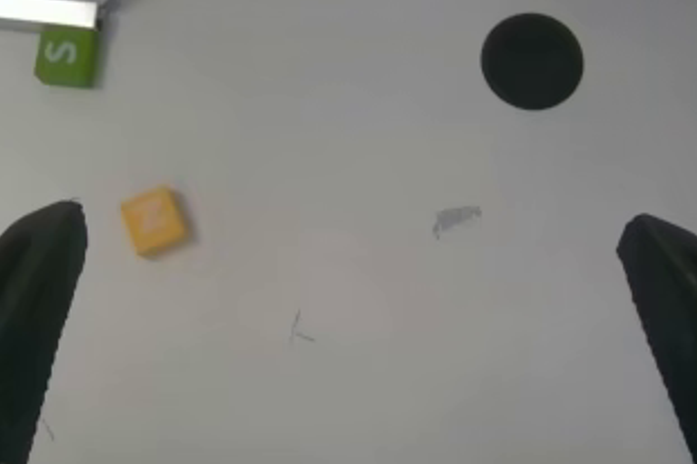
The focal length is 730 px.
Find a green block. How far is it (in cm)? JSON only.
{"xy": [68, 45], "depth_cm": 40.9}
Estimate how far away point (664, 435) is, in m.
0.391
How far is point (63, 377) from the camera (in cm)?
39.9
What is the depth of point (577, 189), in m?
0.410
